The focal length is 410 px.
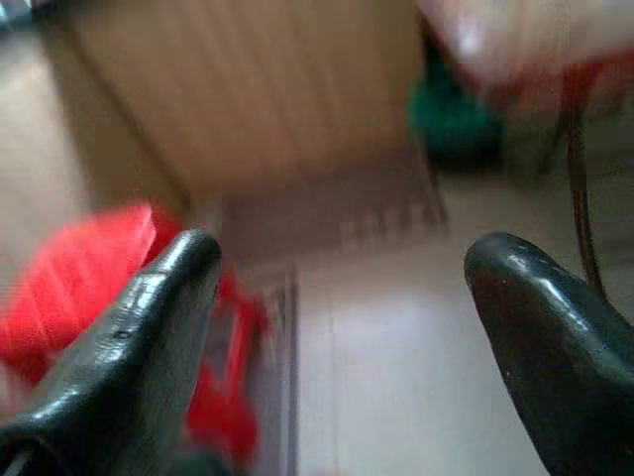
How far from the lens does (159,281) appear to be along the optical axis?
75 millimetres

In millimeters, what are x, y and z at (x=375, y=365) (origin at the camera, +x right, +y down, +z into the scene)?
(120, 279, 877)

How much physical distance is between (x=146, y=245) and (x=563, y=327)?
0.738m

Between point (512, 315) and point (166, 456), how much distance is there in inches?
2.82

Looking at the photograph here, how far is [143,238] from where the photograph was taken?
28.79 inches

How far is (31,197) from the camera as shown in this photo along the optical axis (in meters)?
0.943

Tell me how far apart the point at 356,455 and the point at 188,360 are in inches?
32.14

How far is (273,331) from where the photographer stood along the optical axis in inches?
39.44

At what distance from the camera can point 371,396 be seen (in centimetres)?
84.2

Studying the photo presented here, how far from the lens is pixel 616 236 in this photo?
0.849 metres

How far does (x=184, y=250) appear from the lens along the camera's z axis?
0.296 ft

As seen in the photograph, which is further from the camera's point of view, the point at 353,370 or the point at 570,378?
the point at 353,370

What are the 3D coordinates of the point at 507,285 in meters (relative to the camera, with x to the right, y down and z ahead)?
(0.039, 0.010, 0.084)

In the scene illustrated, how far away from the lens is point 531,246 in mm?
88

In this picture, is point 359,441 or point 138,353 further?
point 359,441

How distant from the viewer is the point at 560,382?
6.7 cm

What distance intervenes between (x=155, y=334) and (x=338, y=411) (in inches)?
33.69

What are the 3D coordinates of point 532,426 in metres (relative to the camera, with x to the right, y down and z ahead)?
(0.040, 0.036, 0.077)

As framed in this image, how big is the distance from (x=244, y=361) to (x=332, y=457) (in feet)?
0.872

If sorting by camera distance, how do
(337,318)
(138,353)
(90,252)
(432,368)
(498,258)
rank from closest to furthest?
(138,353)
(498,258)
(90,252)
(432,368)
(337,318)

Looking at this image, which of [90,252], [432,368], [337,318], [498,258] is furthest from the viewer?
[337,318]

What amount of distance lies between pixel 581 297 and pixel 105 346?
0.254 ft

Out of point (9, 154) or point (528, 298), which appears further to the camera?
point (9, 154)
